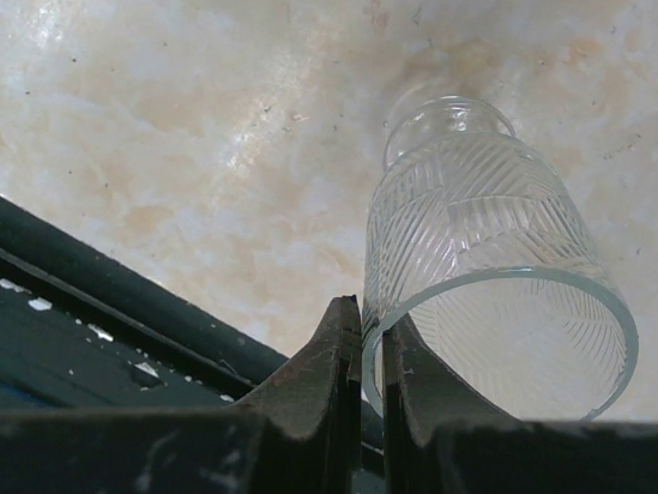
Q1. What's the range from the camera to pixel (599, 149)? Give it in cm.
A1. approximately 22.5 centimetres

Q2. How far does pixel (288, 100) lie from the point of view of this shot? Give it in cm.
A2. approximately 22.9 centimetres

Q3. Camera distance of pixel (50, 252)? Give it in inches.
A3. approximately 10.8 inches

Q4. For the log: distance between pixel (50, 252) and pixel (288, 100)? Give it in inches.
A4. approximately 5.7 inches

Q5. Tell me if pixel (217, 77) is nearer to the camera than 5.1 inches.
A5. no

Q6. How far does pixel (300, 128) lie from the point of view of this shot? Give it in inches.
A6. approximately 9.2 inches

